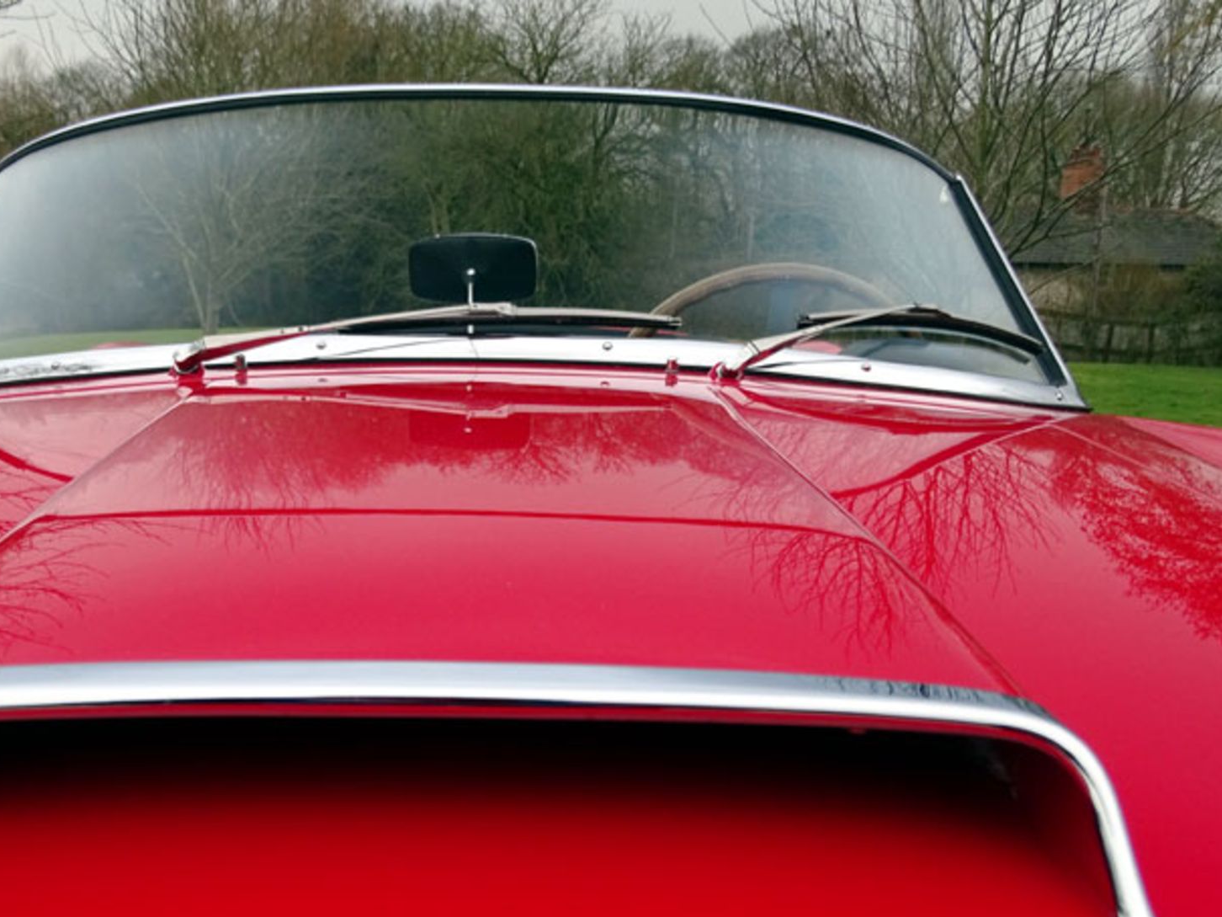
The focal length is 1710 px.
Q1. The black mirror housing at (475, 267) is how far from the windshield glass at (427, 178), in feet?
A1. 0.6 feet

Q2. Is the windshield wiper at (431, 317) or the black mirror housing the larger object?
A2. the windshield wiper

